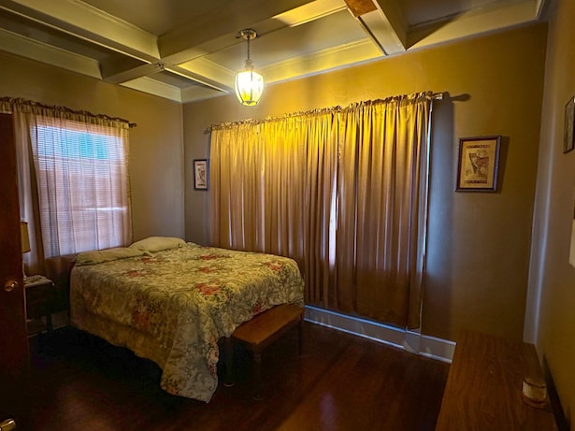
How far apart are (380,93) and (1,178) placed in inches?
107

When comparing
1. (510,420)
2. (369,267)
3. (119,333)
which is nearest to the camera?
(510,420)

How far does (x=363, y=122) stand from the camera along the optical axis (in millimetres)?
2825

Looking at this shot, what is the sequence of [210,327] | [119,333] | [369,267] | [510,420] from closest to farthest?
[510,420]
[210,327]
[119,333]
[369,267]

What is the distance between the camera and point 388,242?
9.05 ft

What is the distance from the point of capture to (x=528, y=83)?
7.28ft

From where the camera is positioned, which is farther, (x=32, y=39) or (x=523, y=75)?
(x=32, y=39)

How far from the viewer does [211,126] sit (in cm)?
391

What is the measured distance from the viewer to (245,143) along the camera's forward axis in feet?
11.8

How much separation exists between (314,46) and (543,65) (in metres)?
1.82

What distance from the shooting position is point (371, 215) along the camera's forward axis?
112 inches

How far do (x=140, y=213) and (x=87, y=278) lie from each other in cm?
130

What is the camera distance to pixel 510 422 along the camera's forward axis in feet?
3.94

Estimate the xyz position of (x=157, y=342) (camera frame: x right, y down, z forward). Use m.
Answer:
(-0.89, 0.88, 2.09)

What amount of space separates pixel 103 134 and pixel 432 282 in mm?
3651

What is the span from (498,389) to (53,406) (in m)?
2.61

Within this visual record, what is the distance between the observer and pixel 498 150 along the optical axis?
232 centimetres

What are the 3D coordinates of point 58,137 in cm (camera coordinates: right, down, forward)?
(-223, -76, 297)

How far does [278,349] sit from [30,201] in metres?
2.65

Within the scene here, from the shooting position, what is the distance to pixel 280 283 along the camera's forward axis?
278 centimetres

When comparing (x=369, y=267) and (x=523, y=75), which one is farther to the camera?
(x=369, y=267)

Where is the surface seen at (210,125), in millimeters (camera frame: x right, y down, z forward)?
(-998, -1167, 3980)
